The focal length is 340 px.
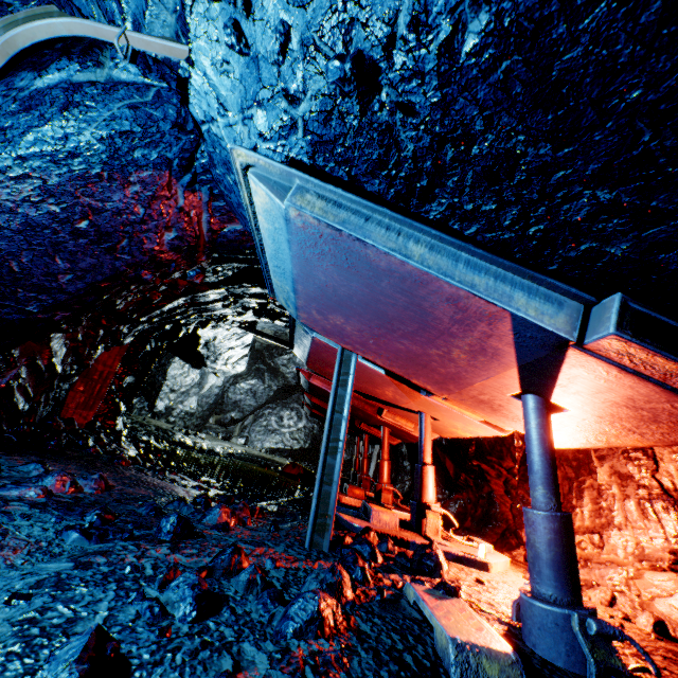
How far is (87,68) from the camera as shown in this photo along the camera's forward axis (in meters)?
2.87

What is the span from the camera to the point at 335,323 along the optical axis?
2791 millimetres

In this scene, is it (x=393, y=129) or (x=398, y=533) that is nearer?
(x=393, y=129)

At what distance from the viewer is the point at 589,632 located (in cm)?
170

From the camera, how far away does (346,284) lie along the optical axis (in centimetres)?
211

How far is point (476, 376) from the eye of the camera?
7.82 feet

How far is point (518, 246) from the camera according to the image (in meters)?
1.58

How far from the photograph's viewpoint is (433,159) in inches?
56.7

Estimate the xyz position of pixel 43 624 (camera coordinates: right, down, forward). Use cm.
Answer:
(-112, 108, 128)

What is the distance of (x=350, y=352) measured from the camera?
3.36 meters

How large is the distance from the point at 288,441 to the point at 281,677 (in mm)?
16702

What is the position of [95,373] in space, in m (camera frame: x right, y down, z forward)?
(-4.82, 0.68, 6.72)

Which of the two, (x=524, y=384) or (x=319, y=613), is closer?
(x=319, y=613)

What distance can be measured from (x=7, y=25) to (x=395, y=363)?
416 centimetres

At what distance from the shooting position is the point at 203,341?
11734mm

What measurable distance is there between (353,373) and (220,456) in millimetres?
10776

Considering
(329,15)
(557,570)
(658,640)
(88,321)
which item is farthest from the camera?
(88,321)

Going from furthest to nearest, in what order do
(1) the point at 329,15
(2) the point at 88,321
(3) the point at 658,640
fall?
(2) the point at 88,321, (3) the point at 658,640, (1) the point at 329,15

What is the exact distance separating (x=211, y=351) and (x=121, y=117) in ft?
33.6

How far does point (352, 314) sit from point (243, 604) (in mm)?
1790

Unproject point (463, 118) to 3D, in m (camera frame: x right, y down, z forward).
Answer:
(0.46, -0.81, 1.25)

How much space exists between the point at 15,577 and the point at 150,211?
3.14 meters

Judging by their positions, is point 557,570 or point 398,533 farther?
point 398,533
